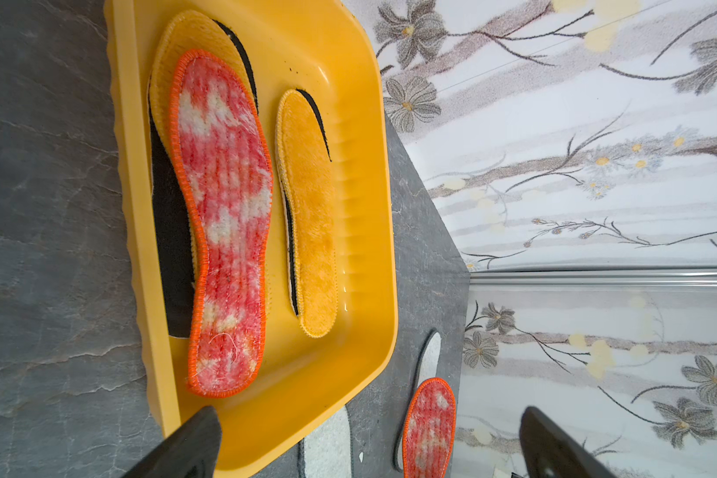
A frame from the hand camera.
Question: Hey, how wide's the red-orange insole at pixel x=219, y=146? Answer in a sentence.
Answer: That'd be about 55 mm.

